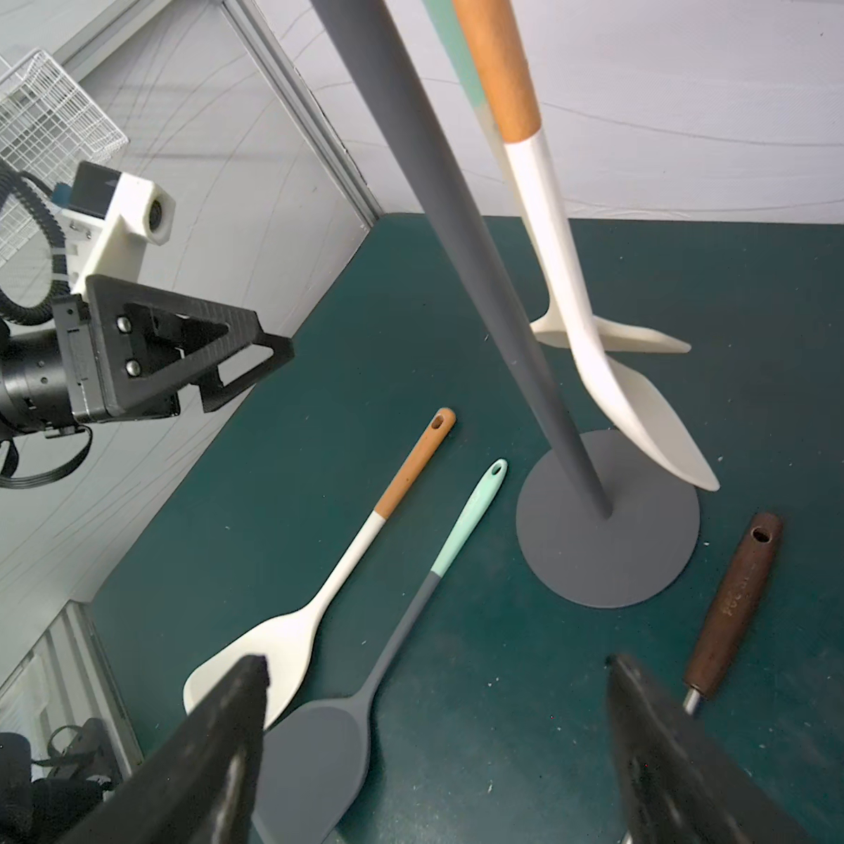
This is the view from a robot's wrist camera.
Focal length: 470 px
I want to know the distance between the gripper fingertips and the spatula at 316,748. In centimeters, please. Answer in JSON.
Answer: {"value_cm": 36.0}
